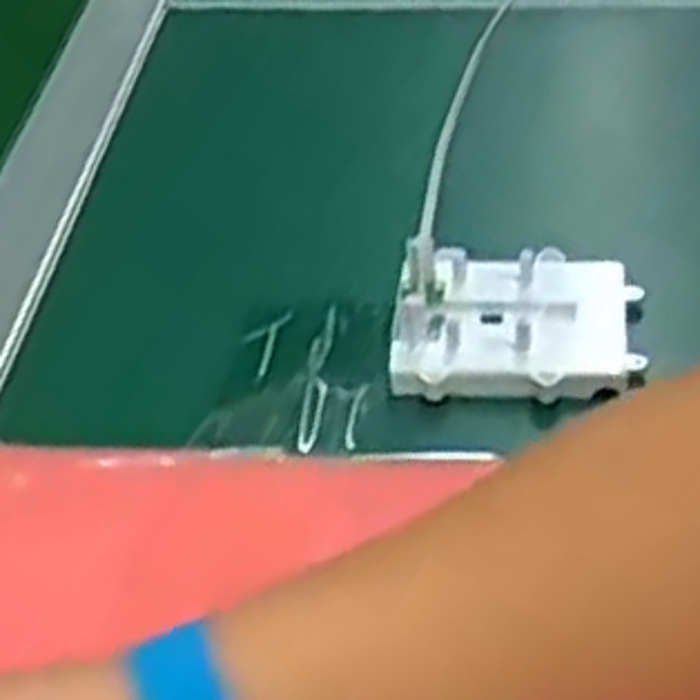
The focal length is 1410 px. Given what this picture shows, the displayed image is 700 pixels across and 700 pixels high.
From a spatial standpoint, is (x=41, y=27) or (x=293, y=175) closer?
(x=293, y=175)

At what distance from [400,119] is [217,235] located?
0.430ft

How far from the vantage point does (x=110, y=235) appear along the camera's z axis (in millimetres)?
800

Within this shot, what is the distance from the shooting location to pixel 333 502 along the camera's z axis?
449mm

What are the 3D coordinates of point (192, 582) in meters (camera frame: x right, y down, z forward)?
(-0.049, 0.073, 0.448)

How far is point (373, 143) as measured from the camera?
74.9 centimetres

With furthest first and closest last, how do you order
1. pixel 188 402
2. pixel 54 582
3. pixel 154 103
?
pixel 188 402
pixel 154 103
pixel 54 582

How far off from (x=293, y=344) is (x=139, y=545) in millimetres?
100

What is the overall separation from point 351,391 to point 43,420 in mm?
411

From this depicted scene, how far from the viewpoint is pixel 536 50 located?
671mm

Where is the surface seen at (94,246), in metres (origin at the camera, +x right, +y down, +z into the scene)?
(-0.143, -0.058, 0.801)

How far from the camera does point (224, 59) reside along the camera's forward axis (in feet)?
2.373

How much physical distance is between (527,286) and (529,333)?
0.032m

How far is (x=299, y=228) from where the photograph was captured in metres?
0.792

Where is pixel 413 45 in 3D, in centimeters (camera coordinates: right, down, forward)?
(3.2, -15.1, 69.9)

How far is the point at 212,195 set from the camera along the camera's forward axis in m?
0.783

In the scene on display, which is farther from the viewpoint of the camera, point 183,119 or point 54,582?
point 183,119

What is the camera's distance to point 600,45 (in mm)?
653

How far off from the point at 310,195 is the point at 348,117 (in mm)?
57

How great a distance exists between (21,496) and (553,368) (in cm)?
17.9

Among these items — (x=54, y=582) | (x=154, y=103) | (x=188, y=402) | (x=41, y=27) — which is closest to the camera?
(x=54, y=582)

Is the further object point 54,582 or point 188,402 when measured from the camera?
point 188,402

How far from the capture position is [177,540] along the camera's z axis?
0.449m
